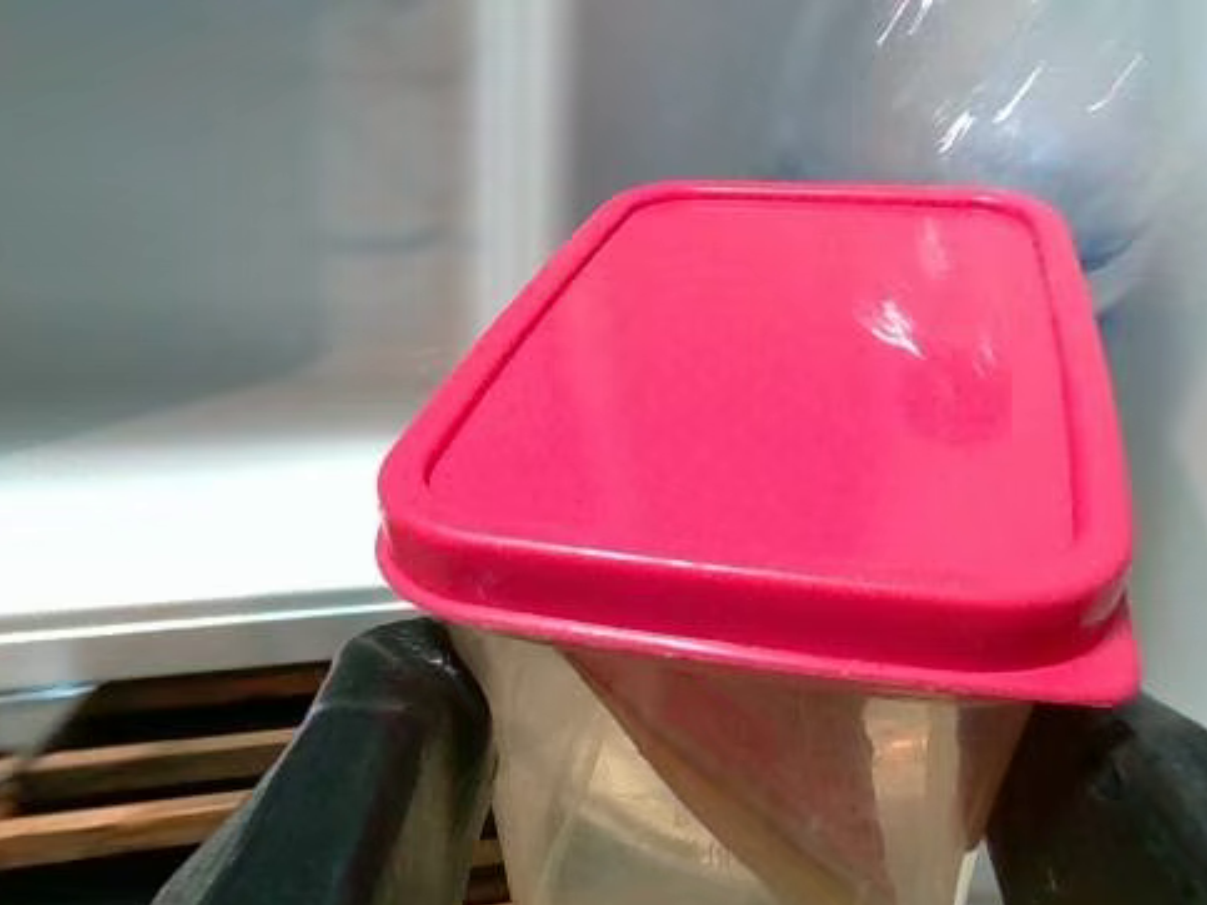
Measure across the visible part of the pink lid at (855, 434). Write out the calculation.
Physical size ≈ 6.0 cm
Edges: (430, 402), (1120, 454)
Apparent size = √((1120 − 430)² + (454 − 402)²) = 692 px
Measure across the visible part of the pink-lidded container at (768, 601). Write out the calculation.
Physical size ≈ 5.3 cm
Edges: (413, 601), (1123, 601)
Apparent size = 1123 − 413 = 710 px
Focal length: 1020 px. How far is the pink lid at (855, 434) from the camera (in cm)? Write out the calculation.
Distance from the camera = focal length × physical size ÷ apparent size = 1020 × 6.0 ÷ 692 = 8.8 cm
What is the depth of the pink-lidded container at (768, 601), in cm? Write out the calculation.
Distance from the camera = focal length × physical size ÷ apparent size = 1020 × 5.3 ÷ 710 = 7.6 cm
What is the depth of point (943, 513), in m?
0.079
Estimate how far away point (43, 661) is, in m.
0.331
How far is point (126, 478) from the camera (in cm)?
39.2
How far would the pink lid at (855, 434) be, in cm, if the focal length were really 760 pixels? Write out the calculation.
Distance from the camera = focal length × physical size ÷ apparent size = 760 × 6.0 ÷ 692 = 6.6 cm
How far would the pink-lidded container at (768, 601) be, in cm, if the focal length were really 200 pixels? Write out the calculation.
Distance from the camera = focal length × physical size ÷ apparent size = 200 × 5.3 ÷ 710 = 1.5 cm
